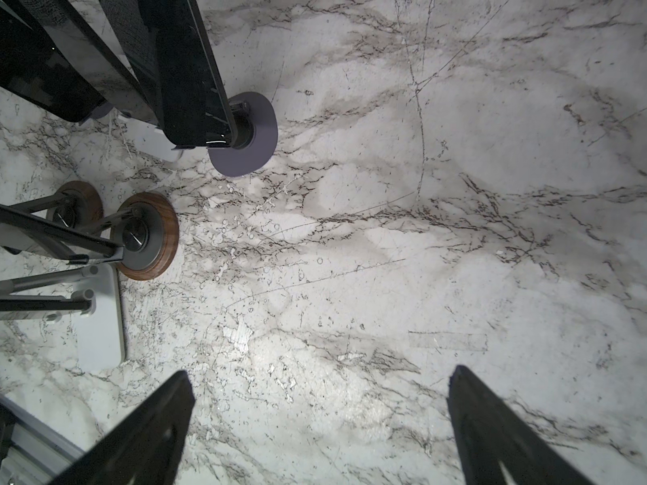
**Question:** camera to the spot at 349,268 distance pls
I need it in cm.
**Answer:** 24.7 cm.

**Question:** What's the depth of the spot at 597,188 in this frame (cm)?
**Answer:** 20.5 cm.

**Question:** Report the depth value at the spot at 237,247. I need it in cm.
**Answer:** 27.5 cm.

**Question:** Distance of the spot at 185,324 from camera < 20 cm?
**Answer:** No.

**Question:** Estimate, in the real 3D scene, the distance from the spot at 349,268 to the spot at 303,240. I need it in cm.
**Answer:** 5.0 cm.

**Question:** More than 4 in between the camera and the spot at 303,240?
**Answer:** Yes.

